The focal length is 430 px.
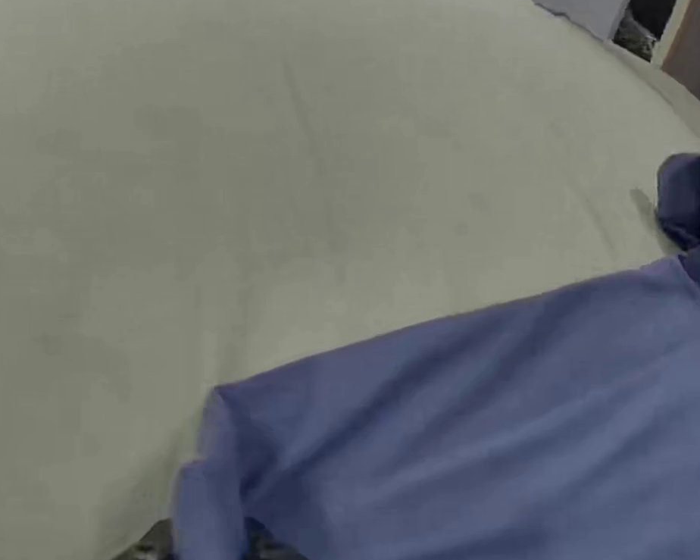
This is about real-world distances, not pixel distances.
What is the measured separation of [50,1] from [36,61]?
18.0 cm

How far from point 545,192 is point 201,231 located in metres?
0.20

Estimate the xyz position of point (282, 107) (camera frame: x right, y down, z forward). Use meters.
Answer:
(-0.032, -0.096, 0.229)

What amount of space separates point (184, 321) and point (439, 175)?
0.500ft

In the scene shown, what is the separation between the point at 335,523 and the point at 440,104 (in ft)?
0.84

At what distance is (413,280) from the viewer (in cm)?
17.1

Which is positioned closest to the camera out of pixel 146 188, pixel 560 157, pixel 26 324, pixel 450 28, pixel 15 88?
pixel 26 324

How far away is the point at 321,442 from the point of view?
0.441ft

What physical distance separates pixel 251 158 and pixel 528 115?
24.1 centimetres

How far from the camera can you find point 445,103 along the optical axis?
285 mm

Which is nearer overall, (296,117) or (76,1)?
(296,117)

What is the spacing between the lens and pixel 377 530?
13.9 centimetres

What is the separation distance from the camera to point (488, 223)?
0.21 m

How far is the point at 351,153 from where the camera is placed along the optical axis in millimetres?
215

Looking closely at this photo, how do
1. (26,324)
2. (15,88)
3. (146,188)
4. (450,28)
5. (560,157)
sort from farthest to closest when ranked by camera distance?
(450,28) → (560,157) → (15,88) → (146,188) → (26,324)

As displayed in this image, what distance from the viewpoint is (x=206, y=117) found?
208 millimetres

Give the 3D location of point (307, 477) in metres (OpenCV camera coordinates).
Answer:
(-0.011, 0.065, 0.134)

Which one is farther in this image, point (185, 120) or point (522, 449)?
point (185, 120)

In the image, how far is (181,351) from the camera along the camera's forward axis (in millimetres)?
126

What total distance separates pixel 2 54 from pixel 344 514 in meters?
0.38

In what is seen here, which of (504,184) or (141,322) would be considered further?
(504,184)

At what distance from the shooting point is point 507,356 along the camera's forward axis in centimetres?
17.4

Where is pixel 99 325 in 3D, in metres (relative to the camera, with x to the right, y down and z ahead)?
(-0.080, 0.014, 0.122)
